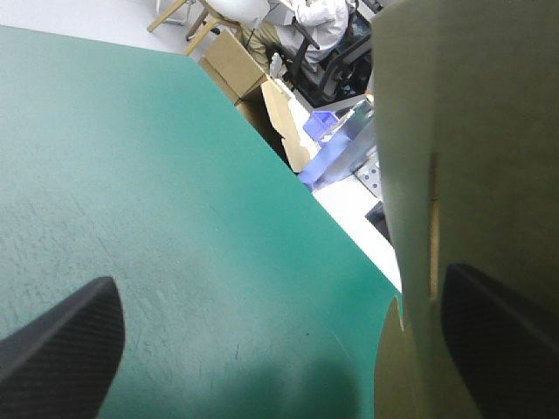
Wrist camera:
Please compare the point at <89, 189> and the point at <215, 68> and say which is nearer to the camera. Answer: point at <89, 189>
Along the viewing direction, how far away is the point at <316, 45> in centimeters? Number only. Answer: 310.7
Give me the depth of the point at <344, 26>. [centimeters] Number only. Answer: 320.8
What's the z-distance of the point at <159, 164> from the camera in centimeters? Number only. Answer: 60.4
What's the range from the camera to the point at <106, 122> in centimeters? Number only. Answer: 58.9
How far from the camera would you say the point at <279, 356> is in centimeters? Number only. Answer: 50.8
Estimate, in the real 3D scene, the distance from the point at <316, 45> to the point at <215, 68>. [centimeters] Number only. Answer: 198.7
